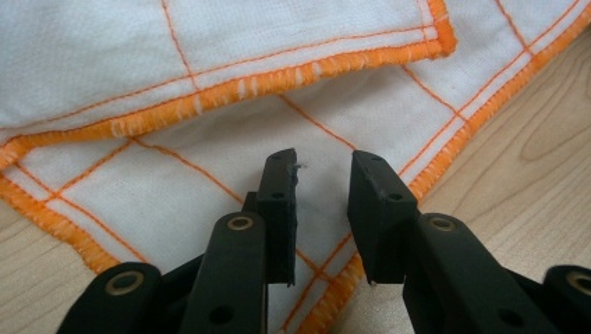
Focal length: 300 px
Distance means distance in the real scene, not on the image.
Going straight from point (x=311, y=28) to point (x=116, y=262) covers 9.9 cm.
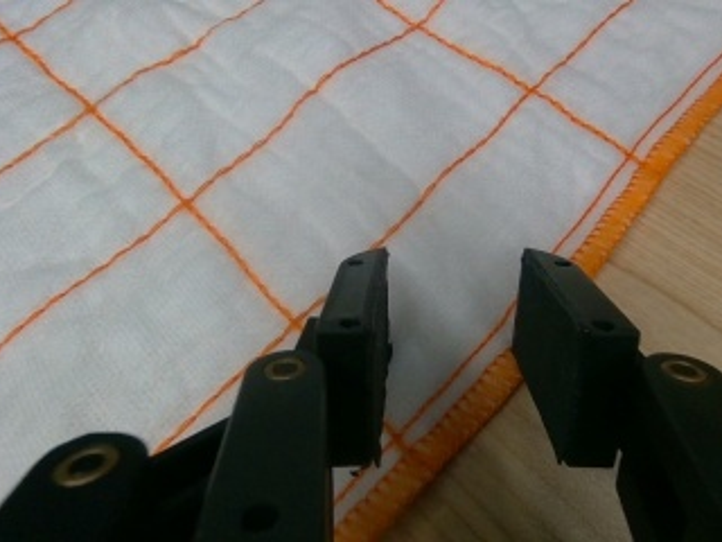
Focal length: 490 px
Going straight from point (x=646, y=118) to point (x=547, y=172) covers 4.0 cm.
